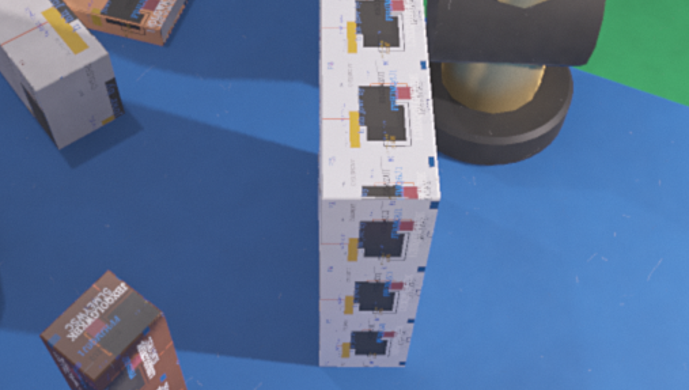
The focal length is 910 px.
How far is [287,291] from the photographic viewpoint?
2.186 feet

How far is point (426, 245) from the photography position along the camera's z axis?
49.9cm

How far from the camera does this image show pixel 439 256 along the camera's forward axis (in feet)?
2.254

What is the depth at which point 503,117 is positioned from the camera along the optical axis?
71.8cm

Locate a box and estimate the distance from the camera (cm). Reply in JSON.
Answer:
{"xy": [127, 379], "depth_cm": 44.5}

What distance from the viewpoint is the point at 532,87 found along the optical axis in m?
0.713

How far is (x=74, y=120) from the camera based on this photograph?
2.364ft
